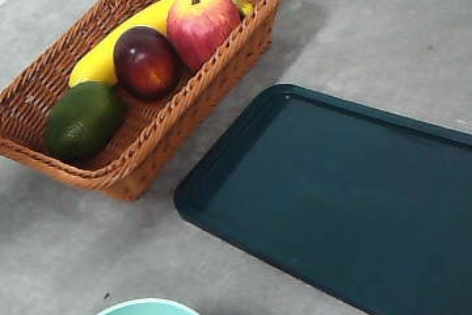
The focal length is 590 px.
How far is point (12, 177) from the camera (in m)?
0.572
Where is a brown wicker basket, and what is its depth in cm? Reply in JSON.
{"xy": [184, 127], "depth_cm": 51.0}
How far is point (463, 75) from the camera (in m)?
0.492
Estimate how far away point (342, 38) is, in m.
0.565
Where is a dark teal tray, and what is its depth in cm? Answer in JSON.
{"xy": [379, 208], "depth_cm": 43.0}
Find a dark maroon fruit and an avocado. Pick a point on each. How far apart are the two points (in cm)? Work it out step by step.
Dark maroon fruit: pixel (144, 61), depth ≈ 53.0 cm
Avocado: pixel (84, 121), depth ≈ 52.6 cm
Difference in the image plane ≈ 7.6 cm
Depth difference = 53.0 - 52.6 = 0.4 cm
Straight-line distance = √(difference in the image plane² + depth difference²) = √(7.6² + 0.4²) = 7.6 cm
